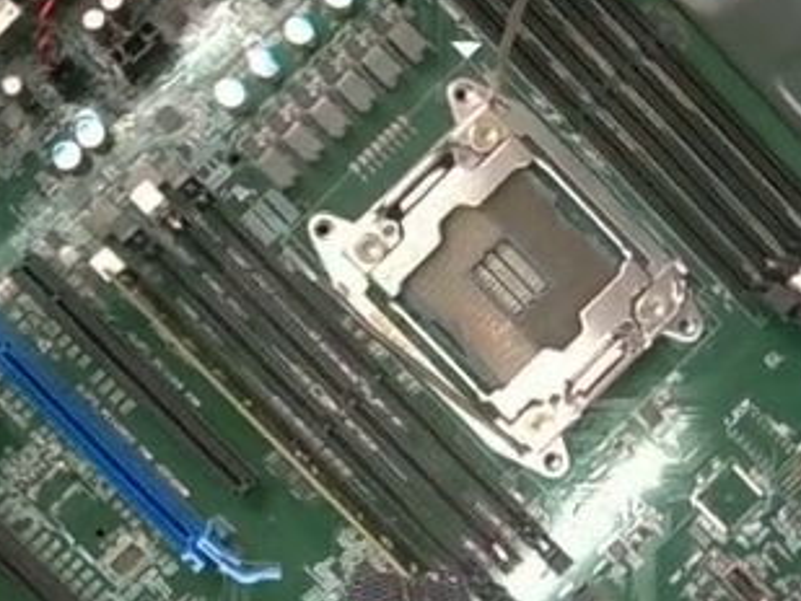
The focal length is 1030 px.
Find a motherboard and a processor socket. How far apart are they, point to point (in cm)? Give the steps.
Motherboard: pixel (273, 286), depth ≈ 29.0 cm
Processor socket: pixel (496, 265), depth ≈ 29.4 cm
Difference in the image plane ≈ 6.4 cm
Depth difference = 29.4 − 29.0 = 0.4 cm
Distance = √(difference in the image plane² + depth difference²) = √(6.4² + 0.4²) = 6.4 cm
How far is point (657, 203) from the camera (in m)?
0.294
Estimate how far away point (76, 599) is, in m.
0.288
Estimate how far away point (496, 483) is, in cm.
29.4
